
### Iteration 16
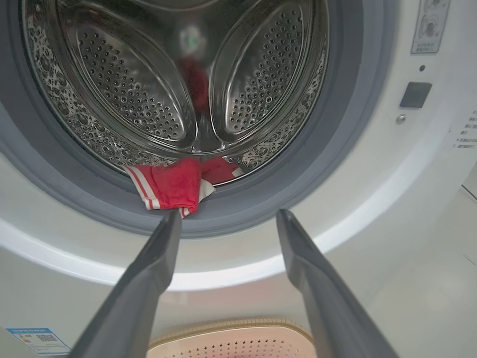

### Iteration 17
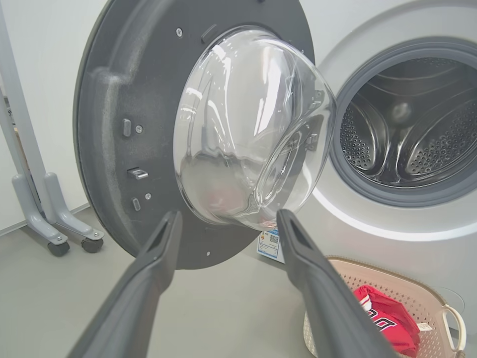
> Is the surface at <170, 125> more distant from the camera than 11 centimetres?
Yes.
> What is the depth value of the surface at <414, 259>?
54.2 centimetres.
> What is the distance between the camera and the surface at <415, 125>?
73.4 centimetres.
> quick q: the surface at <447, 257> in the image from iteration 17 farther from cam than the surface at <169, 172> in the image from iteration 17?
Yes.
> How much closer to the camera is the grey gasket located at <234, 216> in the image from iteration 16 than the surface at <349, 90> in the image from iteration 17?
25.4 centimetres.
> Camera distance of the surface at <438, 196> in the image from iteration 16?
25.1 centimetres.
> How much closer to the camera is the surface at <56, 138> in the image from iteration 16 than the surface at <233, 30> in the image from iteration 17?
6.5 centimetres.
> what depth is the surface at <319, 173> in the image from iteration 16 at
22.6 centimetres.
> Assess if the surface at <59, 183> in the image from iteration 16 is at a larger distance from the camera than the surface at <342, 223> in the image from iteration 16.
No.
